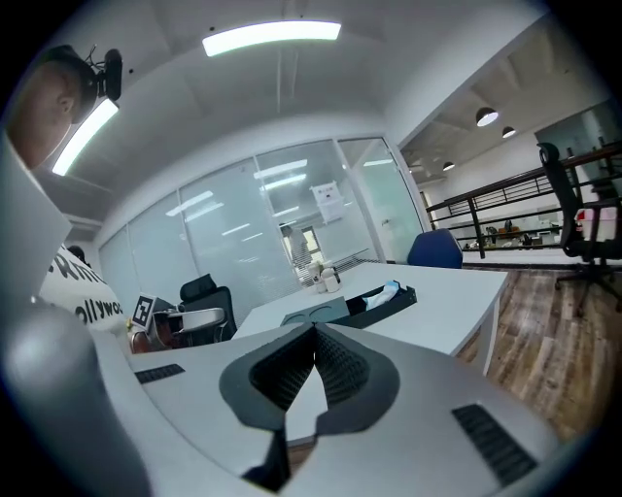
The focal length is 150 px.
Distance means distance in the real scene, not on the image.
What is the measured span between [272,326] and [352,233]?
4.650ft

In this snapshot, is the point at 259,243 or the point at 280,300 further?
the point at 259,243

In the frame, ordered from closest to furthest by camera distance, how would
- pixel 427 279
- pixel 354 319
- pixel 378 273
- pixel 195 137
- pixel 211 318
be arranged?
1. pixel 211 318
2. pixel 354 319
3. pixel 427 279
4. pixel 378 273
5. pixel 195 137

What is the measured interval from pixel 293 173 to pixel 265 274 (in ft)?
4.058

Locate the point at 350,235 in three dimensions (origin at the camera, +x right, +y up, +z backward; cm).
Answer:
(43.3, 15.7, -174.9)

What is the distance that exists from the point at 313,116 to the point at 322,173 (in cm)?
100.4

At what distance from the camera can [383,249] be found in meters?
1.813

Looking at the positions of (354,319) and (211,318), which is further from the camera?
(354,319)

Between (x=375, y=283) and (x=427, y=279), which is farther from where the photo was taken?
(x=375, y=283)

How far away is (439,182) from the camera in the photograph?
140.00 inches

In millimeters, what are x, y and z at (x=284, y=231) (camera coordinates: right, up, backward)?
(-340, 187, -1607)

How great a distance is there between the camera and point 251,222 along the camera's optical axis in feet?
5.080

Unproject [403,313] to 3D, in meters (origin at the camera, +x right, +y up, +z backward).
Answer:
(0.263, -0.192, -0.375)

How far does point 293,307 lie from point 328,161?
178.3 cm

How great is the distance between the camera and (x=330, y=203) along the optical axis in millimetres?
1714

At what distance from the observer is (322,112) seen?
176.4 cm

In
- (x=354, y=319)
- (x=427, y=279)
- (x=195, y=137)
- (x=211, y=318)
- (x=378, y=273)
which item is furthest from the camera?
(x=195, y=137)

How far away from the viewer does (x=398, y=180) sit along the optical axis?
198.3 cm

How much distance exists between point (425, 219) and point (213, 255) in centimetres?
291.6

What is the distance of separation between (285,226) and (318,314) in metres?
1.289

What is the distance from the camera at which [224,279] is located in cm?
146.5

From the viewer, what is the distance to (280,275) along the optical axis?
5.169 feet

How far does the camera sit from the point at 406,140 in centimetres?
178.2
